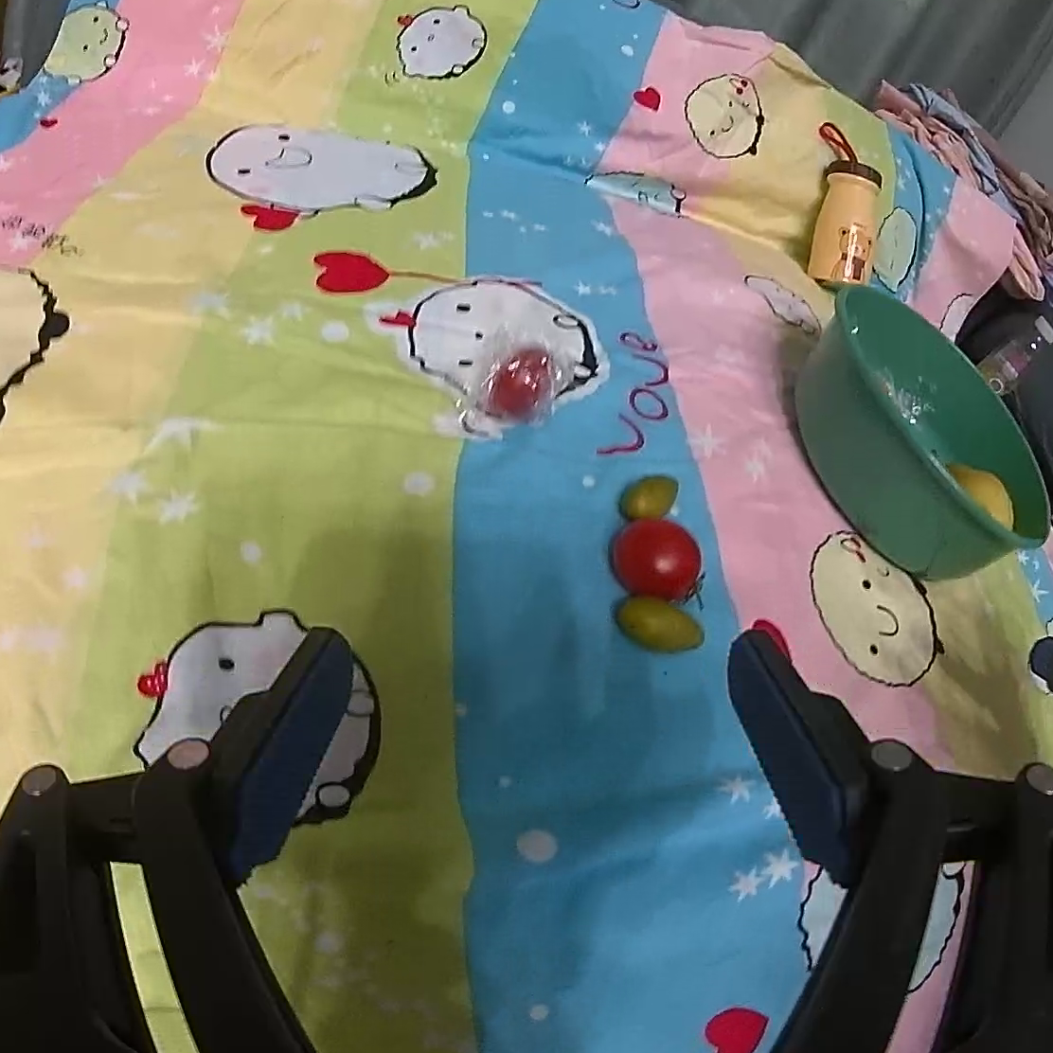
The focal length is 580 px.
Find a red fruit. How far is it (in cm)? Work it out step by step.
Location: (652, 554)
Endpoints: (611, 560), (701, 560)
Apparent size = 701 - 611 = 90 px
Physical size ≈ 3.4 cm
Distance from the camera = focal length * physical size / apparent size = 580 * 3.4 / 90 = 21.9 cm
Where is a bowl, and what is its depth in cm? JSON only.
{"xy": [889, 401], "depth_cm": 24.8}
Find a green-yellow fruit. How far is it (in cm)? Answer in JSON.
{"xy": [652, 623], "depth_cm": 20.1}
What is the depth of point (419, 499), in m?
0.212
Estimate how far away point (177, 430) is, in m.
0.187
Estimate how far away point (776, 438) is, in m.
0.323
